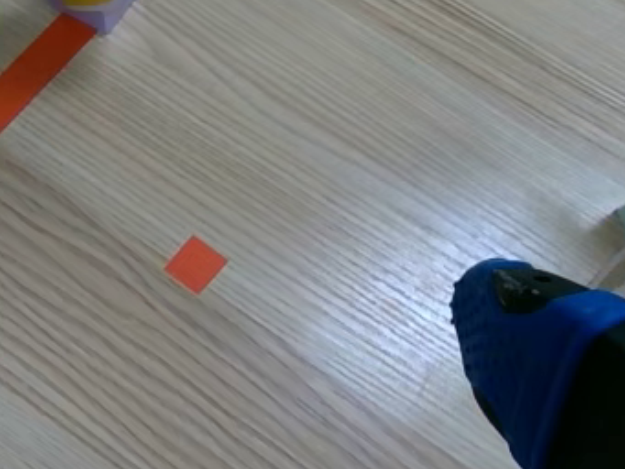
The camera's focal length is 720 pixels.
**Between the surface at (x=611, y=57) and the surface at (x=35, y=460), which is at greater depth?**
the surface at (x=611, y=57)

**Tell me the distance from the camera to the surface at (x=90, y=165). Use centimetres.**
about 31.1 cm

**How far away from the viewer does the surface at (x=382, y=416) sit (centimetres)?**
about 29.2 cm

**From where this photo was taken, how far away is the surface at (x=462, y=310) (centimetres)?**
about 11.8 cm

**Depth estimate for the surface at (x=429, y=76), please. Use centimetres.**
about 35.5 cm

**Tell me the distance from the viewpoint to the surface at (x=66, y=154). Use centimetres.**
about 31.1 cm

